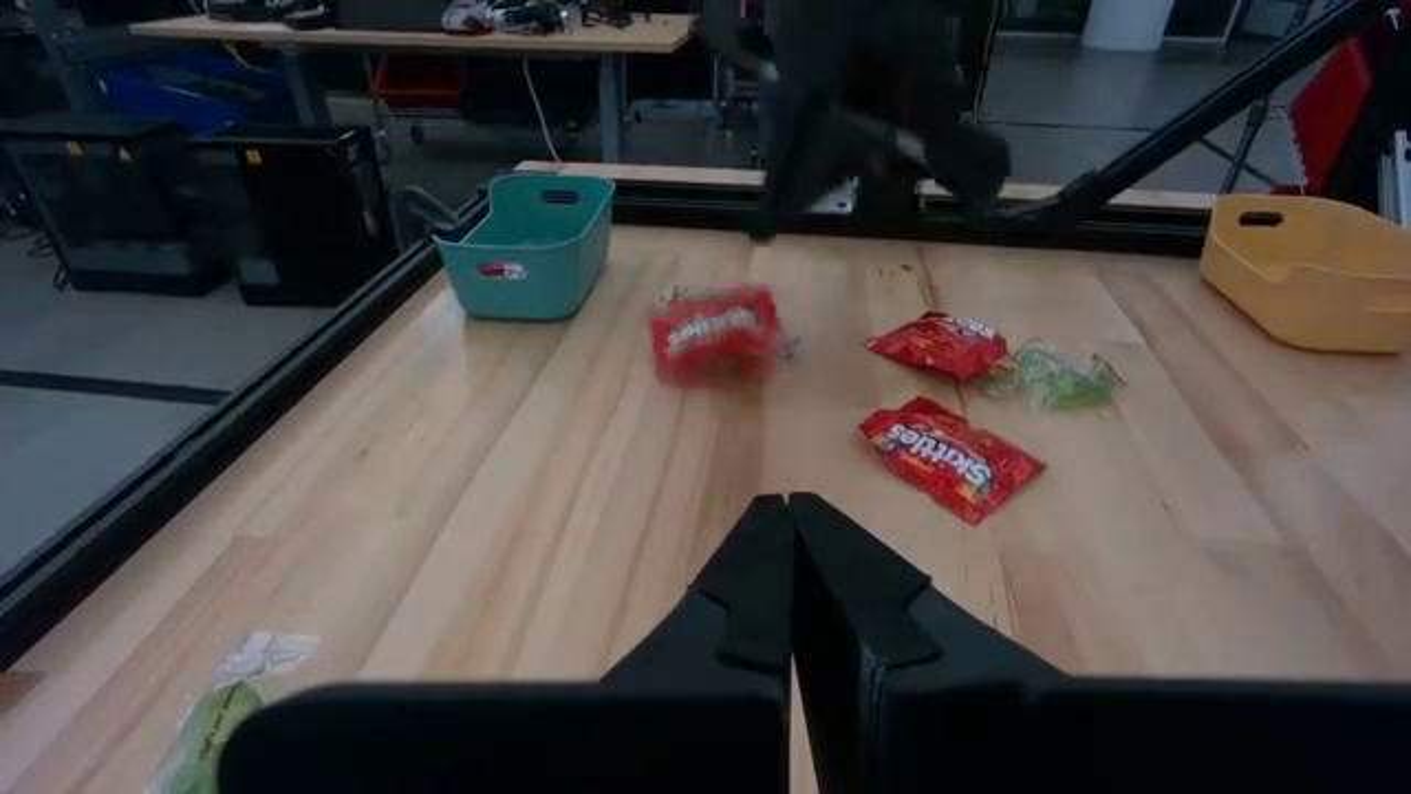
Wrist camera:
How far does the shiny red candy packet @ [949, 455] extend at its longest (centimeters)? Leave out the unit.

8

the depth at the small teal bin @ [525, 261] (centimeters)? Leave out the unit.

46

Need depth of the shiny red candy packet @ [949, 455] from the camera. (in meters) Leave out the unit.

0.36

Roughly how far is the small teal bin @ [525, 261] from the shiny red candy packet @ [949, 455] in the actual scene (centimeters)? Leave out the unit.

29

